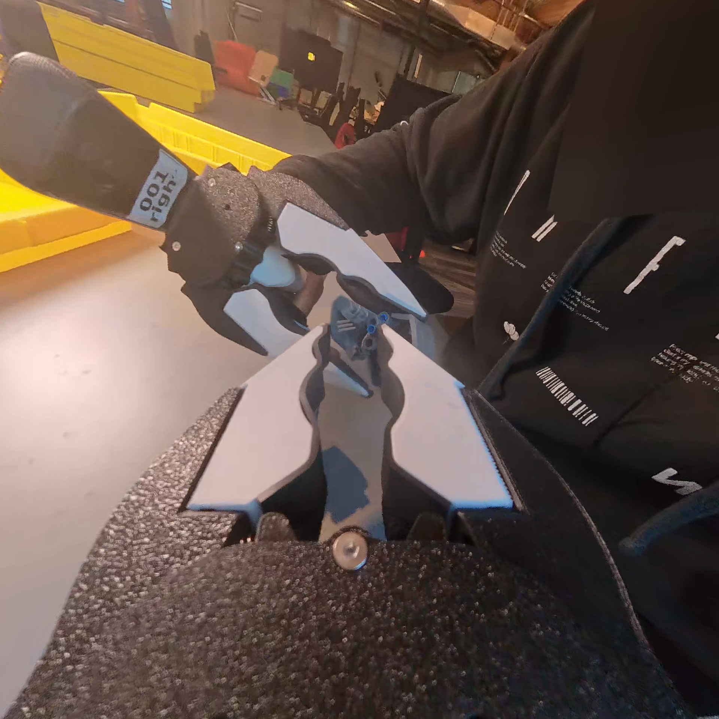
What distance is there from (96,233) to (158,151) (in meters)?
0.268

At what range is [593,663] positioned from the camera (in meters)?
0.041

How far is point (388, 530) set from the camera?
7.76 inches

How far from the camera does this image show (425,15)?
4.430 meters

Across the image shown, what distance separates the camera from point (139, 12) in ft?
7.226

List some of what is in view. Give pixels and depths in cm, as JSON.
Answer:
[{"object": "yellow bin", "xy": [46, 225], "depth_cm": 26.8}, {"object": "table", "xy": [97, 330], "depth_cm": 25.1}]

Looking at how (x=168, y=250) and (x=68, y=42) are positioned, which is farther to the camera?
(x=68, y=42)

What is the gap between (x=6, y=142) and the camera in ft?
0.344

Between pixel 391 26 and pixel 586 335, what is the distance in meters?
6.366

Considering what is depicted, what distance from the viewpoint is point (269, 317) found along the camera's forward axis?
17.6 cm

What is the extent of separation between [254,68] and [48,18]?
244.8cm

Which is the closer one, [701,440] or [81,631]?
[81,631]

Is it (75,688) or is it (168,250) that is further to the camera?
(168,250)

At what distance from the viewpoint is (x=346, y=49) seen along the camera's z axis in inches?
172.02

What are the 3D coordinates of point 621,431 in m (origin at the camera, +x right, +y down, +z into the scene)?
(0.159, 0.043, 0.183)

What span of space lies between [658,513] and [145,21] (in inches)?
144.22

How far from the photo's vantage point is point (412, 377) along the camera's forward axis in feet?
0.332

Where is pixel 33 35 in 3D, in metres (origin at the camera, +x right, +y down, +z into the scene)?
(-0.660, -0.656, 0.611)
